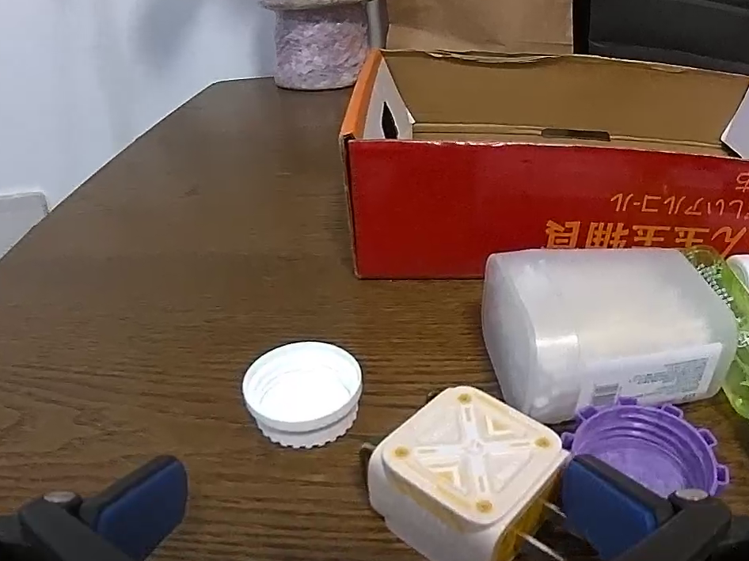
Scanning the picture right to left like Arabic text, which would you reach first, the white-yellow plug adapter or the purple lid?

The purple lid.

To lose sight of the red cardboard box at 618,214 as quickly as possible by panning, which way should the camera go, right or left?

Left.

Viewed from the camera, which direction does the white-yellow plug adapter move if it trades places with the purple lid: left or right?

Right.

